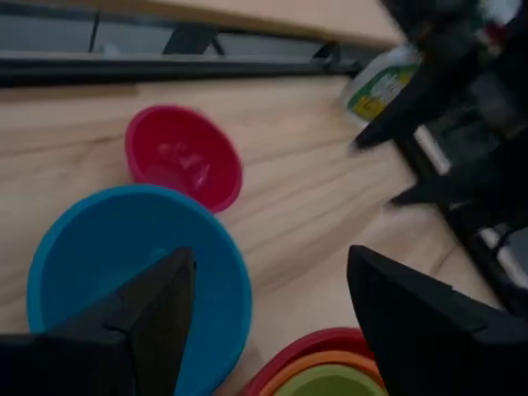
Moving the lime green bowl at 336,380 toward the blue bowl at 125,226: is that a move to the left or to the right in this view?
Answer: left
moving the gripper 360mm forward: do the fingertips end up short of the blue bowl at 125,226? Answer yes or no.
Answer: no
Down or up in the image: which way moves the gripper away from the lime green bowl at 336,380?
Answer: up
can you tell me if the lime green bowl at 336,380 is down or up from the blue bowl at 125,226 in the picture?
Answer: down
